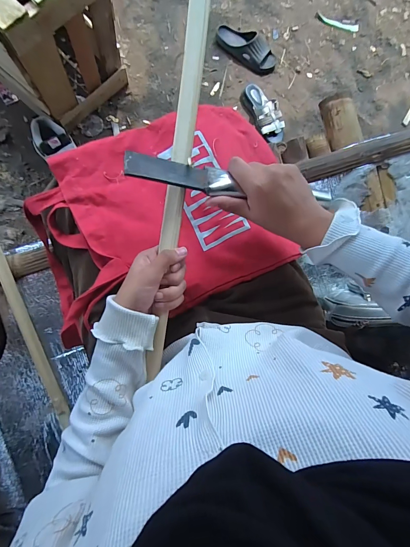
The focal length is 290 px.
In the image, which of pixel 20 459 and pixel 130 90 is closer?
pixel 20 459

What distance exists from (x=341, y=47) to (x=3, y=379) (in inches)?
65.23

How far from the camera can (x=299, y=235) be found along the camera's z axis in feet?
1.157

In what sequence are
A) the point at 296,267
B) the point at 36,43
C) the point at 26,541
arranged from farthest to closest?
1. the point at 36,43
2. the point at 296,267
3. the point at 26,541

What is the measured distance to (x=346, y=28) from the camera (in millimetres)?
1253

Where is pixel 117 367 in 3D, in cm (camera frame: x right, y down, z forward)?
(-10.0, 10.7, 33.6)

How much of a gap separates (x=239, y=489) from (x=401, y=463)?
0.095 m

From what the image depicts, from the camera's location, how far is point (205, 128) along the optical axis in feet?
1.549

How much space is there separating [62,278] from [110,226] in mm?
168

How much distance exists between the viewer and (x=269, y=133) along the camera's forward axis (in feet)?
3.565

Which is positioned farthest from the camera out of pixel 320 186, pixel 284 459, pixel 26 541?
pixel 320 186

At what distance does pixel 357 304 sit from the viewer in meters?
0.475

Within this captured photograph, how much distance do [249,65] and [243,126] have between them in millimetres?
823

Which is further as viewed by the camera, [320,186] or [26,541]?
[320,186]

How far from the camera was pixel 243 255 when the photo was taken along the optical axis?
0.434 m

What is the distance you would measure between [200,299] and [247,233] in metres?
0.121

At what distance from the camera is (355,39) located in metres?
1.275

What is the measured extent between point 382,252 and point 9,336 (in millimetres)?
590

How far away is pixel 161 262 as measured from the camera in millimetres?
334

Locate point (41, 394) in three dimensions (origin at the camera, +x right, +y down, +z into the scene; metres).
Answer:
(-0.295, 0.219, 0.530)

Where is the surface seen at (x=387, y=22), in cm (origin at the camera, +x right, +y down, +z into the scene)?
(80.7, -111.1, 129.9)

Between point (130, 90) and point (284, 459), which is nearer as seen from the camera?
point (284, 459)

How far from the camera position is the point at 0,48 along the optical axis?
0.707 meters
